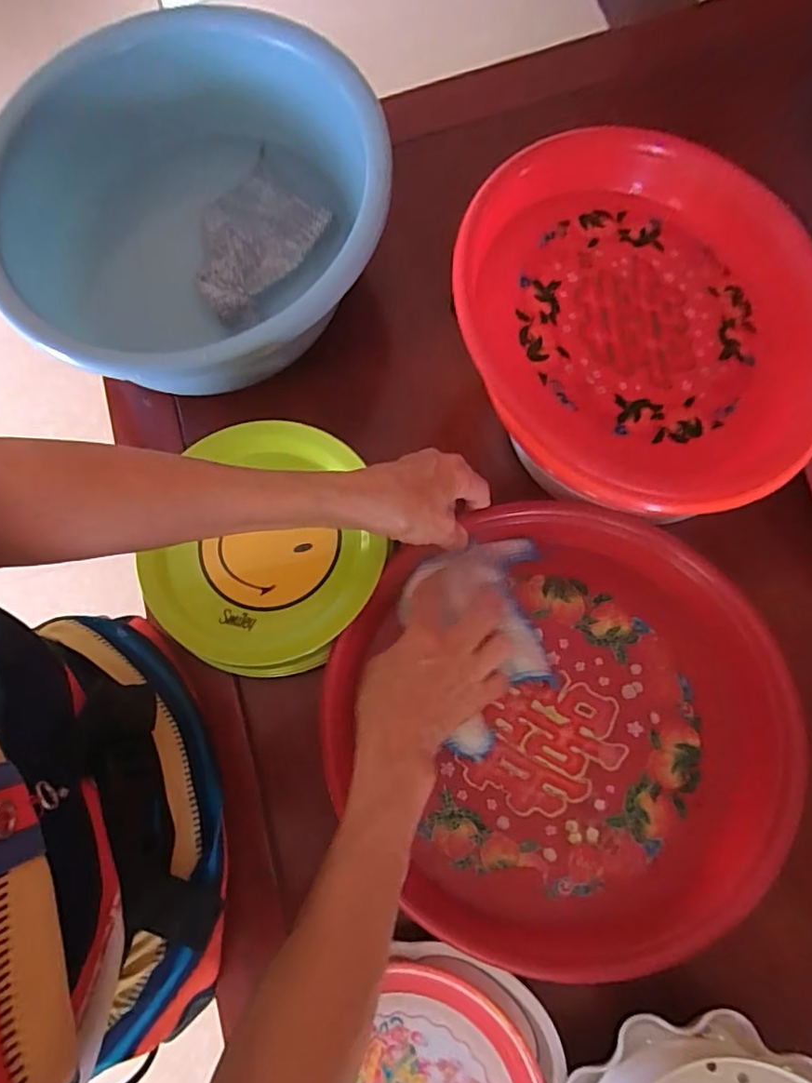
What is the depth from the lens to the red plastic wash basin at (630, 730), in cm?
41.0
